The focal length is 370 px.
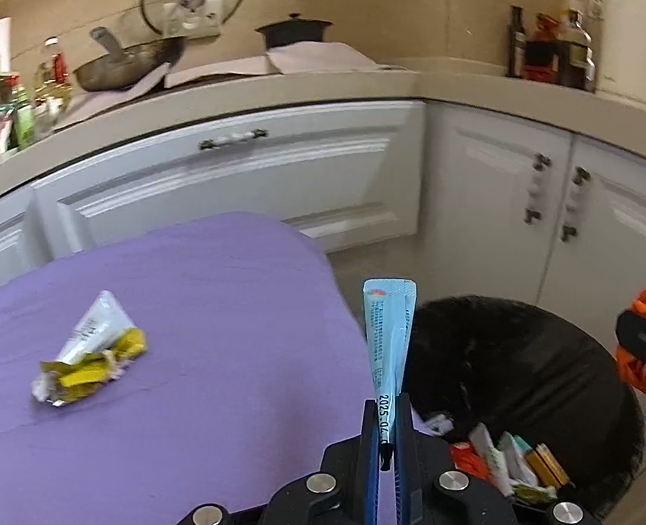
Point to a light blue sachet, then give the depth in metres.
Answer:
(388, 336), 0.139 metres

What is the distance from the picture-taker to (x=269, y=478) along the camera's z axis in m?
0.148

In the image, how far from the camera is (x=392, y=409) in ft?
0.358

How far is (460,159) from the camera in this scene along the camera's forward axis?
0.685 meters

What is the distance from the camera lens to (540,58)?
0.755 metres

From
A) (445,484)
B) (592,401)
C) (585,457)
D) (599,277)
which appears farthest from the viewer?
(599,277)

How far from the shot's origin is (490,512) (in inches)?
2.13

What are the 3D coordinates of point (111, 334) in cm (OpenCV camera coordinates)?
(-16.0, 4.6, 23.7)

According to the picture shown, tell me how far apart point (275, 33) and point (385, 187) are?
0.522m

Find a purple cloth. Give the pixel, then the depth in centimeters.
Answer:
(141, 455), 16.3 centimeters

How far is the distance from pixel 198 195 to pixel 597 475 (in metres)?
0.700

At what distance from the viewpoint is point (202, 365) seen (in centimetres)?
22.1

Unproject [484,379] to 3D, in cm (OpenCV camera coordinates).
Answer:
(18.6, 13.4, 37.8)

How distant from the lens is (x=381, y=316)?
0.149 metres

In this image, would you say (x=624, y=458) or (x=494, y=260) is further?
(x=494, y=260)

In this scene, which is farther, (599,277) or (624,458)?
(599,277)

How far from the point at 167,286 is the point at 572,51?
2.996ft

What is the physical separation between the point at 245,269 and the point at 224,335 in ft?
0.296

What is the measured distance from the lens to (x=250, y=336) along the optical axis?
0.793 ft
